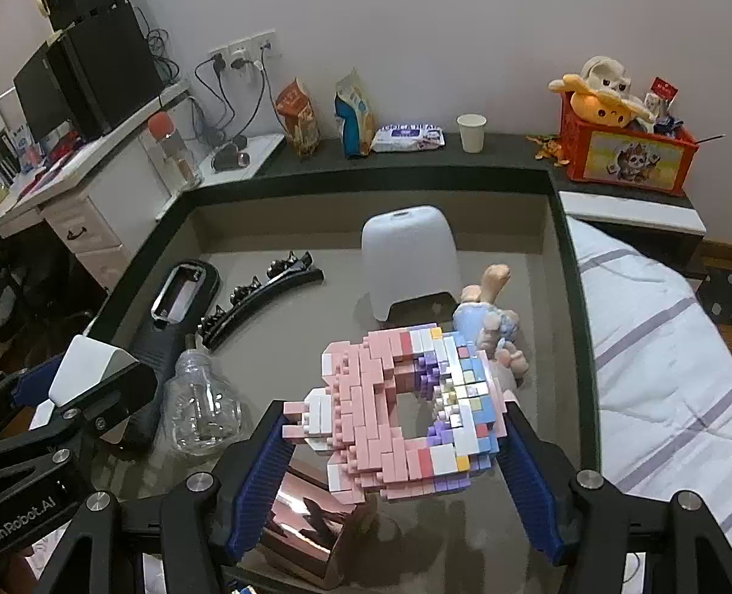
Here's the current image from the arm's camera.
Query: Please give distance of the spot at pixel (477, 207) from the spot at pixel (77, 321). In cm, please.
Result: 189.3 cm
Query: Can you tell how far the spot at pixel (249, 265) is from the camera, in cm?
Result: 27.9 cm
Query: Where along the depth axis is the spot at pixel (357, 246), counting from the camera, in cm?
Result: 26.4 cm
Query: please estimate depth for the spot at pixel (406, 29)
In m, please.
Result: 0.782 m
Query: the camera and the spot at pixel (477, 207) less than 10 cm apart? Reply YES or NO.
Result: NO
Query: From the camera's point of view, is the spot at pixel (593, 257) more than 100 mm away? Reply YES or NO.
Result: YES
